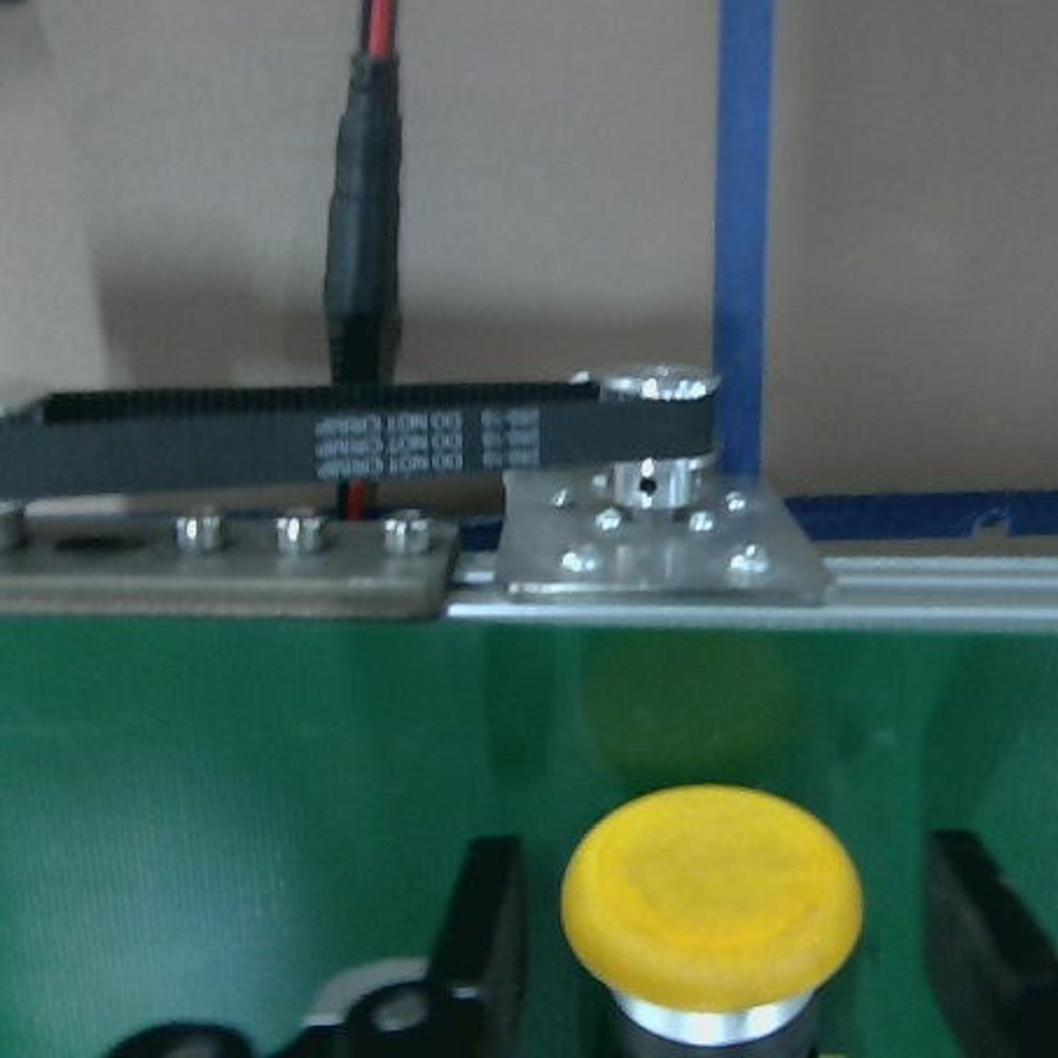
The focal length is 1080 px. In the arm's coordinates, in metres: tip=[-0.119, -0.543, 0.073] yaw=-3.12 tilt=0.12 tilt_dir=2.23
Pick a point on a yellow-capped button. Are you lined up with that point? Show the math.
Yellow-capped button: pixel (708, 895)
Where the gripper would land: (718, 890)
Offset right in the image ≈ -0.004 m
Offset up in the image ≈ 0.011 m
Image right, in the arm's axes = (cos(yaw), sin(yaw)) = (cos(-3.12), sin(-3.12)) = (-1.000, -0.022)
Image up, in the arm's axes = (-sin(yaw), cos(yaw)) = (0.022, -1.000)
Move = offset right * image right + offset up * image up = -0.004 * (-1.000, -0.022) + 0.011 * (0.022, -1.000) = (0.004, -0.011) m
Target = tip + move = (-0.119, -0.543) + (0.004, -0.011) = (-0.115, -0.554) m
Length of the move = sqrt(0.004^2 + (-0.011)^2) = 0.012 m
Lined up (within 0.02 m)? 0.012 < 0.02, so yes
